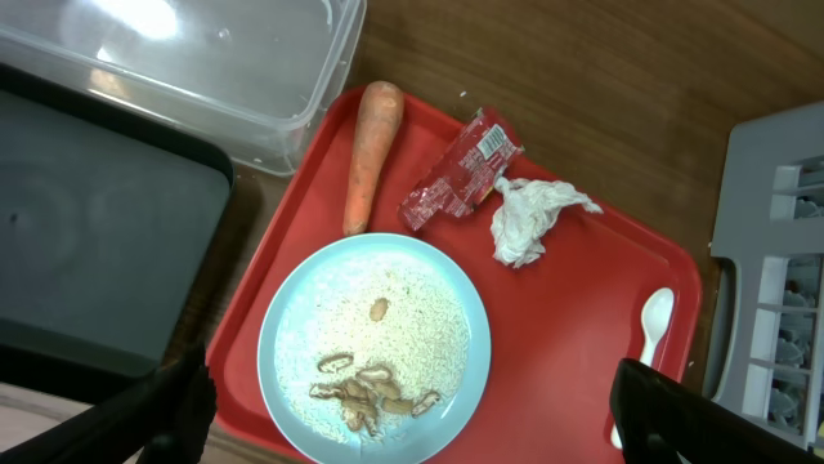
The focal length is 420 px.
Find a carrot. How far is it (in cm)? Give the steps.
Location: (381, 101)
Edges: (356, 233), (386, 83)
Apparent size = √((386 - 356)² + (233 - 83)²) = 153 px
Actual size ≈ 12.2 cm
Depth = focal length × actual size / apparent size = 420 × 12.2 / 153 = 33.5 cm
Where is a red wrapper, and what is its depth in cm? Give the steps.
Location: (453, 188)
Edges: (440, 159), (485, 196)
Apparent size = √((485 - 440)² + (196 - 159)²) = 58 px
Actual size ≈ 5.0 cm
Depth = focal length × actual size / apparent size = 420 × 5.0 / 58 = 36.2 cm
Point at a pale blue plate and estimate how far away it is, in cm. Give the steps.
Location: (430, 431)
Edges: (259, 346), (489, 350)
Apparent size = √((489 - 259)² + (350 - 346)²) = 230 px
Actual size ≈ 18.6 cm
Depth = focal length × actual size / apparent size = 420 × 18.6 / 230 = 34.0 cm
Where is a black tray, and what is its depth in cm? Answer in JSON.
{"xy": [116, 184], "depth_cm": 30.9}
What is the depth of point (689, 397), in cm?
7.2
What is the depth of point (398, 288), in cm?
34.9
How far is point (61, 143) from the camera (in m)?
0.30
